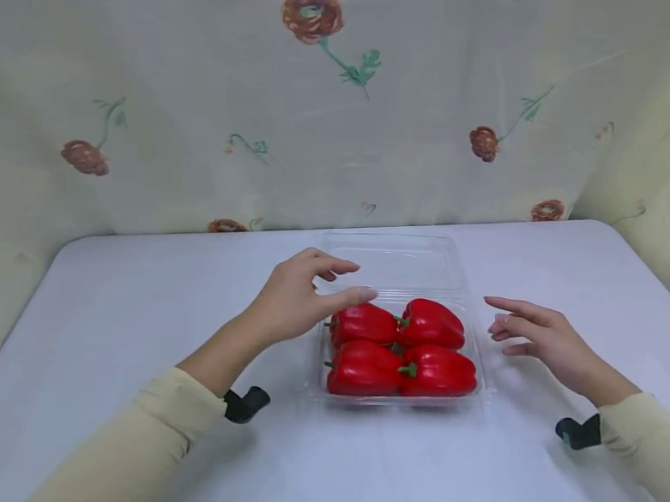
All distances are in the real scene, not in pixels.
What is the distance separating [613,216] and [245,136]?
710 mm

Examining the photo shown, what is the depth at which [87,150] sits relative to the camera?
640 mm

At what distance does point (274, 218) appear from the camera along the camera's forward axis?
2.573 feet

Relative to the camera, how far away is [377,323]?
572 mm

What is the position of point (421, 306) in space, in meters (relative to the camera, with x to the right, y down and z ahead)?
(0.117, 0.083, 0.584)

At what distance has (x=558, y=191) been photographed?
76.3 centimetres

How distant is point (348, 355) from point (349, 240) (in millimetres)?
271

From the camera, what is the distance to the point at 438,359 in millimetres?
527

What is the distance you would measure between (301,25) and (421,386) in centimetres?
49.8

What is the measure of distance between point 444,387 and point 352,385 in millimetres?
109

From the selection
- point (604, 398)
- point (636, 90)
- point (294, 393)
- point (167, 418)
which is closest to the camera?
point (167, 418)

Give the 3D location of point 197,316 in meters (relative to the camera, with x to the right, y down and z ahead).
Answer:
(-0.202, 0.107, 0.673)

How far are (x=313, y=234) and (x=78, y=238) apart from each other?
385 mm

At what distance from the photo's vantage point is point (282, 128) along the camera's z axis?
64.1cm

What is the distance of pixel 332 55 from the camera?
1.803ft

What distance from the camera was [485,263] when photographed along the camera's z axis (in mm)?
700

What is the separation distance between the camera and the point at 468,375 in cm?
53.1

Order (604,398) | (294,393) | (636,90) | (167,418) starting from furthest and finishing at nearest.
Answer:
1. (636,90)
2. (294,393)
3. (604,398)
4. (167,418)

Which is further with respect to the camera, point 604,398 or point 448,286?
point 448,286

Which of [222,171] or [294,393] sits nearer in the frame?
[294,393]

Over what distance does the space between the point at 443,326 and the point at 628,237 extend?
48.5cm

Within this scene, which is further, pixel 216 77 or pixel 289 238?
pixel 289 238

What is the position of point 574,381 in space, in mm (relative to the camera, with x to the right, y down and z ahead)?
(263, 159, 467)
